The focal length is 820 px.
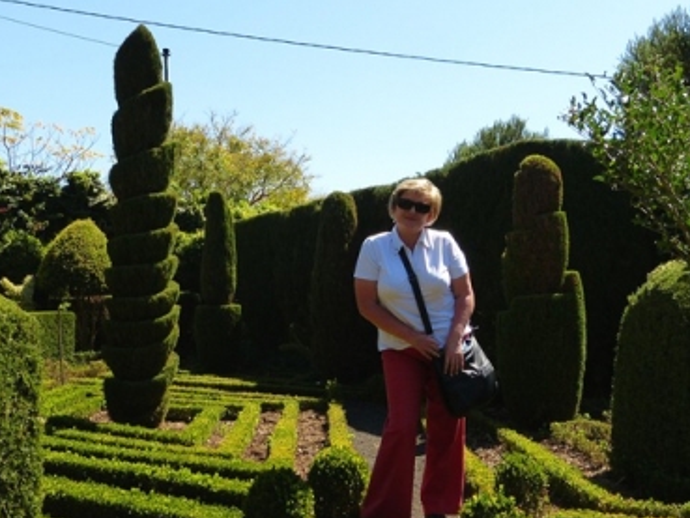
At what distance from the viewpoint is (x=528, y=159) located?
9.06 m

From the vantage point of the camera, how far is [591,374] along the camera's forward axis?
1042 cm

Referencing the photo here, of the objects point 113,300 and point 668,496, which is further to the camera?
point 113,300

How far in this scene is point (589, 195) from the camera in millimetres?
10513

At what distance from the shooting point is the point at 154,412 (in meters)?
8.59

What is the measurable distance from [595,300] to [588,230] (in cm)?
86

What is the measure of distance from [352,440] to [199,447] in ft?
5.34

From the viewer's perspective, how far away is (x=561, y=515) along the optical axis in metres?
4.74

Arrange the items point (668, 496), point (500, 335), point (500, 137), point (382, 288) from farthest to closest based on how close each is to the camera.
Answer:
point (500, 137), point (500, 335), point (668, 496), point (382, 288)

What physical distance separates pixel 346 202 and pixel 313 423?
15.2ft

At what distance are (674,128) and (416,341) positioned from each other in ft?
5.73

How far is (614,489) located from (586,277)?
4.67m

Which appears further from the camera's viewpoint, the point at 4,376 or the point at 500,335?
the point at 500,335

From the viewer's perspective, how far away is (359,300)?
15.0ft

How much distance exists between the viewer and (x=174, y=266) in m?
8.93

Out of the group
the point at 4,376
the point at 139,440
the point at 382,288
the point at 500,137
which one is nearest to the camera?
the point at 4,376

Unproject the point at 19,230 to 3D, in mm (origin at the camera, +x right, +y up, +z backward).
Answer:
(-9284, 804, -23038)

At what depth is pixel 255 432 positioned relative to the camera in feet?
28.2

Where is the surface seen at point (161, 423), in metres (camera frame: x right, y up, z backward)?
(-2.02, -1.82, -8.96)

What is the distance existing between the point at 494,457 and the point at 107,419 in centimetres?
446

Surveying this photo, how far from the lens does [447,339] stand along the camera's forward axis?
4.54 metres

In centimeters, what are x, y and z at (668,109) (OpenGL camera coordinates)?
(127, 59, -334)

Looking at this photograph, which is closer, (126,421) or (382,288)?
(382,288)
